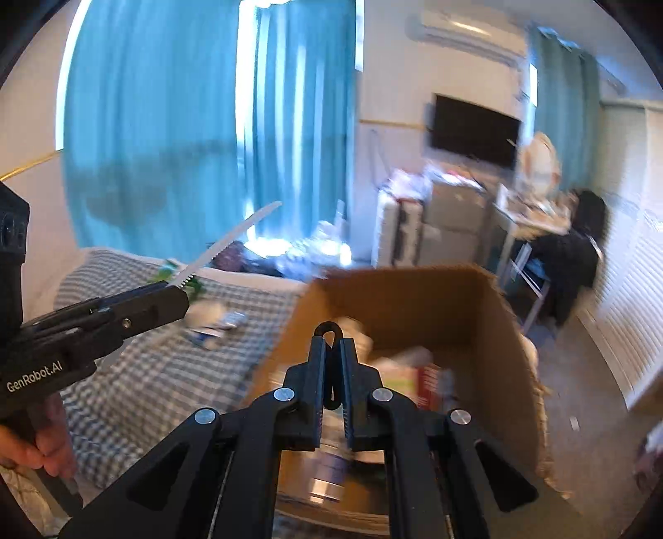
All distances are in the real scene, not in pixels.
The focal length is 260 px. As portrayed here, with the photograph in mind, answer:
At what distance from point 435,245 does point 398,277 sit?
4.741ft

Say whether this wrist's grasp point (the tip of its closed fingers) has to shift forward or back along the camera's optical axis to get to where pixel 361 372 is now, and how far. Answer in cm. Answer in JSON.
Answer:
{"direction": "back", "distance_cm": 4.2}

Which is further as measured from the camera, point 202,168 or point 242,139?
point 242,139

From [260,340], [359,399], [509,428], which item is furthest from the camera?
[260,340]

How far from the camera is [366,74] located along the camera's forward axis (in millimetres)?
1444

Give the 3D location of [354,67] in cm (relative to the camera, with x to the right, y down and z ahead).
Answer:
(17.9, -156.0, 143.3)

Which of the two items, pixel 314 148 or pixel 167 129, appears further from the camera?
pixel 314 148

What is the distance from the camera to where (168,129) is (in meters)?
1.02

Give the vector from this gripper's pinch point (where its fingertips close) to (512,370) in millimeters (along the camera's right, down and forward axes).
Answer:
(170, 51, 56)

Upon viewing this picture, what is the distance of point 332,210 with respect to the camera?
208.5 cm

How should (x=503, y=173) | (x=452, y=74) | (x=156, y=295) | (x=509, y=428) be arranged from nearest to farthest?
(x=156, y=295), (x=509, y=428), (x=452, y=74), (x=503, y=173)

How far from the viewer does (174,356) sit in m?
0.37

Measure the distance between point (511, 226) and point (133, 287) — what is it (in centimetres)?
193.8

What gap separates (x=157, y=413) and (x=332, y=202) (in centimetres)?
197.4

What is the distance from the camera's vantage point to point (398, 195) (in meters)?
1.54

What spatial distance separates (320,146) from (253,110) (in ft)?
2.18

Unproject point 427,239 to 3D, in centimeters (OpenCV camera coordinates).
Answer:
(63.5, -24.5, 158.7)

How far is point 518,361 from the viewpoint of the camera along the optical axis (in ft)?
0.58

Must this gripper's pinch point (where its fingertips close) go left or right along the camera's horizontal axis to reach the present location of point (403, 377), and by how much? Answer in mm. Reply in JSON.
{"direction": "right", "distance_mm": 72}

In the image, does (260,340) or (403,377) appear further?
(260,340)

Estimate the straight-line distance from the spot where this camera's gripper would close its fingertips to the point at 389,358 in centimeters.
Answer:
25.0

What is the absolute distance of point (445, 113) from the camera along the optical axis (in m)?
1.41

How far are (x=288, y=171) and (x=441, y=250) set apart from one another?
53.63 inches

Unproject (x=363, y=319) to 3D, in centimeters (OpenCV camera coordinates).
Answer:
(4.5, 5.9, 35.0)

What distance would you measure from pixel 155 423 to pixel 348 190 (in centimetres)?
194.0

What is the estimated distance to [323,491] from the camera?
17.0cm

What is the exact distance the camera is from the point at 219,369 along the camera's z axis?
0.35 metres
